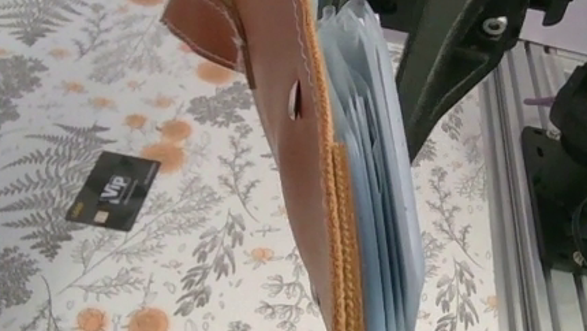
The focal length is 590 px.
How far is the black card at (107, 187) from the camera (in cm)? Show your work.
Actual size ≈ 5.5 cm
Edge pixels: (87, 178), (142, 204)
Size in pixels = sqrt((142 - 87)^2 + (204 - 178)^2) = 61 px
Depth = focal length * actual size / size in pixels = 590 * 5.5 / 61 = 53.2 cm
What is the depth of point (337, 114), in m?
0.084
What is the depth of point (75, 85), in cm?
59.0
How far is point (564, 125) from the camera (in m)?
0.544
